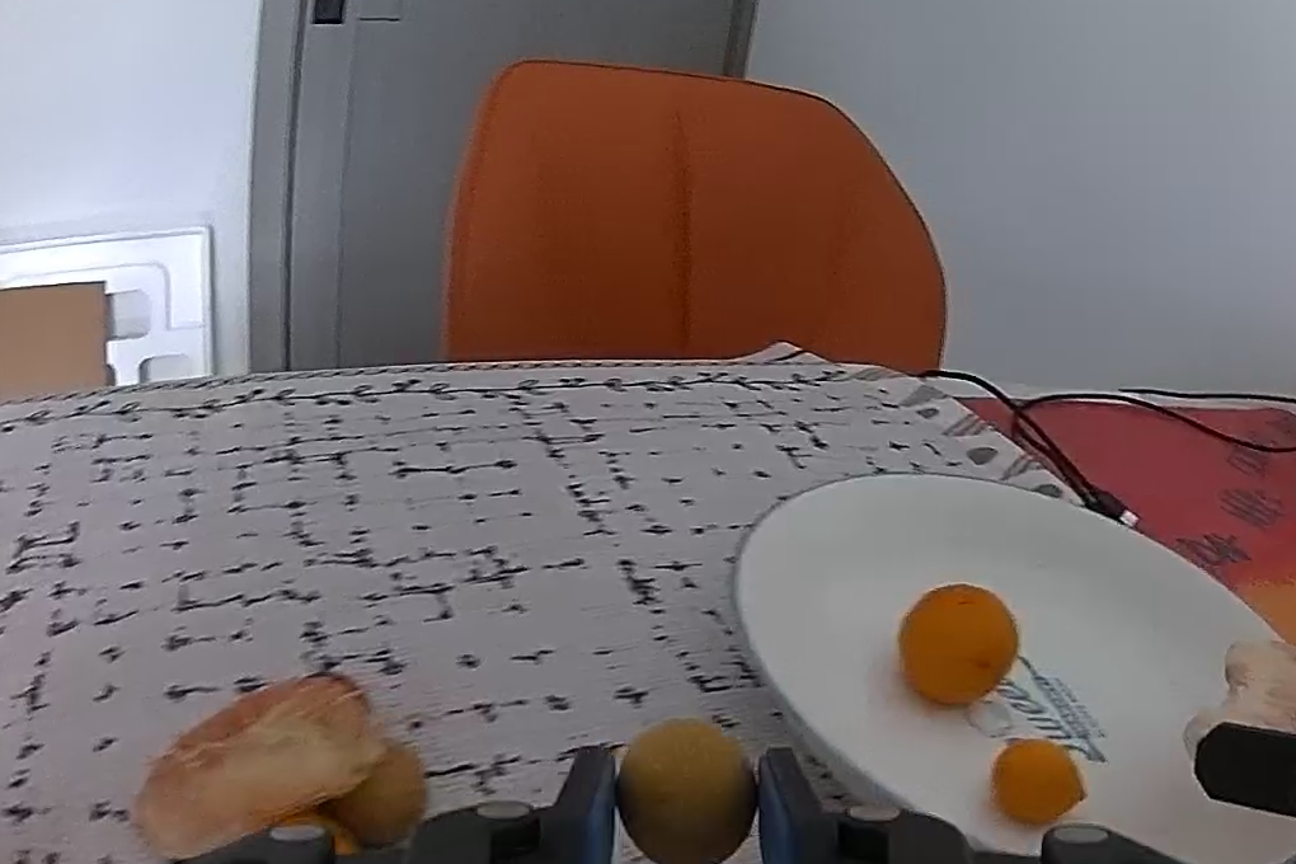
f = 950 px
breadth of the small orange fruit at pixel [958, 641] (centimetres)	4
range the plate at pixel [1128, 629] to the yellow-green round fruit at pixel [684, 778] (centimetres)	25
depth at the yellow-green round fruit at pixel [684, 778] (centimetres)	14
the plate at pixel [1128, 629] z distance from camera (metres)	0.33
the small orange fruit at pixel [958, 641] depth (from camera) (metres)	0.28
